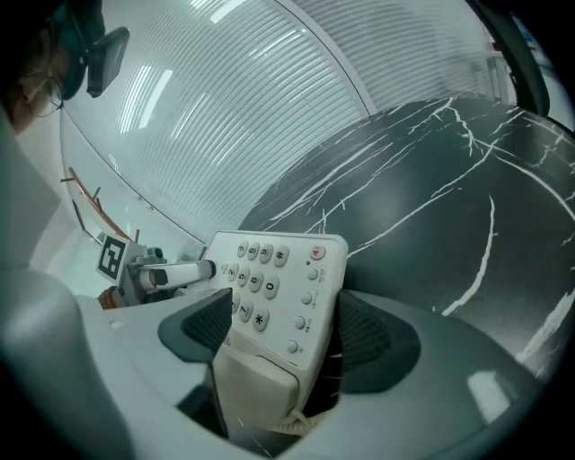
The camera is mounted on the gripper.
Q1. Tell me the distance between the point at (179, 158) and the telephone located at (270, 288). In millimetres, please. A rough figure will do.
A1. The Euclidean distance from the point at (179, 158) to the telephone located at (270, 288) measures 706 mm.

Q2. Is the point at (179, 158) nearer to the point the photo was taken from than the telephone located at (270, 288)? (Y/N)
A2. N

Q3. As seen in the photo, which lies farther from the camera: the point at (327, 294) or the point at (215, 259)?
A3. Of the point at (327, 294) and the point at (215, 259), the one sitting further away is the point at (215, 259).

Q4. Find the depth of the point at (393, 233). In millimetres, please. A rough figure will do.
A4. The depth of the point at (393, 233) is 115 mm.

